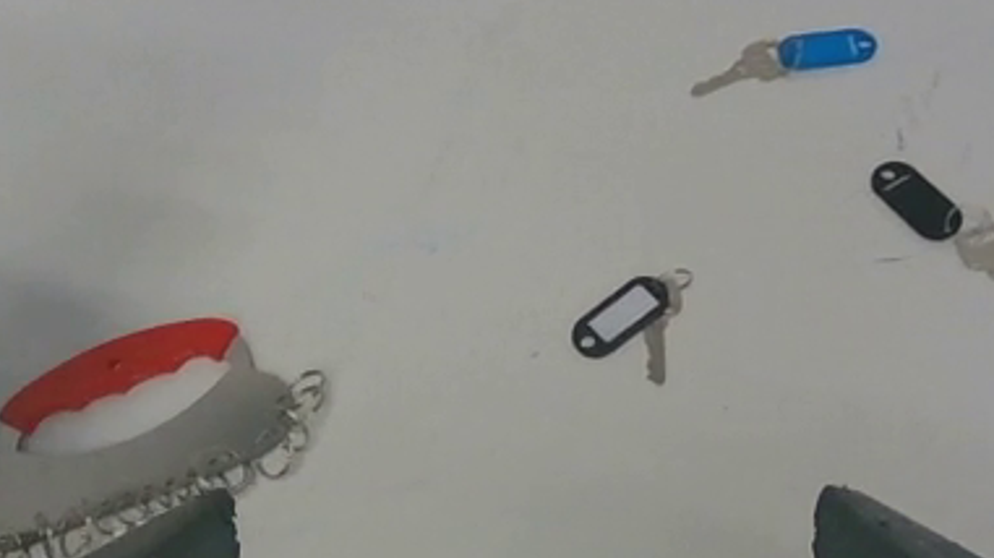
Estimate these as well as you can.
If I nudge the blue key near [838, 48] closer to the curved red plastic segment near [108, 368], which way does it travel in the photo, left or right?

left

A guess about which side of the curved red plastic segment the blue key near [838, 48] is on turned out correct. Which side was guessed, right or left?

right

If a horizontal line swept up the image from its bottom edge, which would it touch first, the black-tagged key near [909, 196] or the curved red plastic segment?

the curved red plastic segment

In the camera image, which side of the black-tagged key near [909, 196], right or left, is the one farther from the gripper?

right

